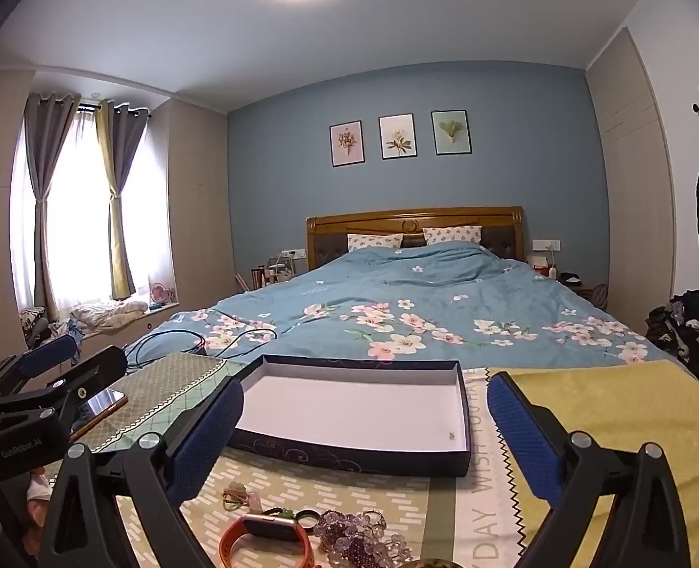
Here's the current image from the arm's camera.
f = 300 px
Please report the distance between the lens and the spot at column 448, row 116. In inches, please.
Looks like 83.7 in.
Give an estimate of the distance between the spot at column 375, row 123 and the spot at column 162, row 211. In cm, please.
About 199.3 cm apart.
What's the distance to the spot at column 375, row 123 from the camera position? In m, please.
The depth is 2.338 m.
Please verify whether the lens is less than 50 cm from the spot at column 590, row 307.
no
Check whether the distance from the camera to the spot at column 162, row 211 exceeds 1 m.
yes
